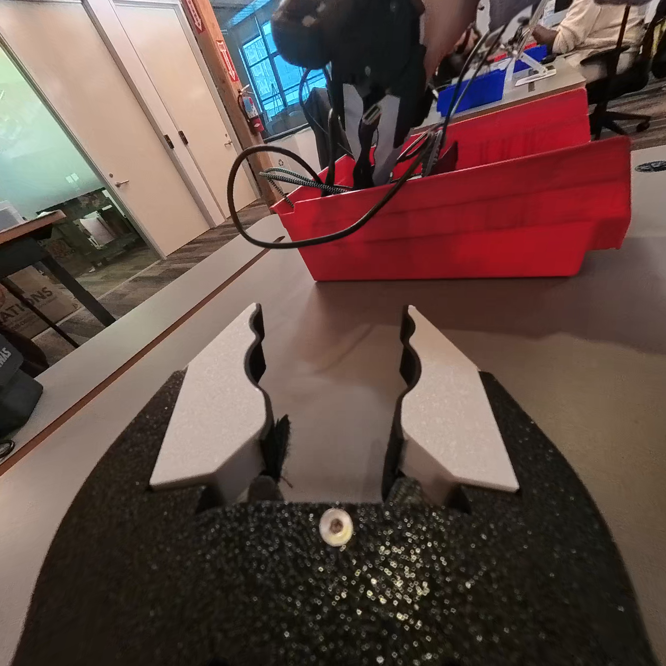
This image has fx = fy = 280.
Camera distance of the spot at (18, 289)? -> 2717 millimetres
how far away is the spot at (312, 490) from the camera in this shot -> 165 millimetres
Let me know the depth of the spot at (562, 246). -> 217 millimetres
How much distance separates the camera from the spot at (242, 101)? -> 2880 millimetres
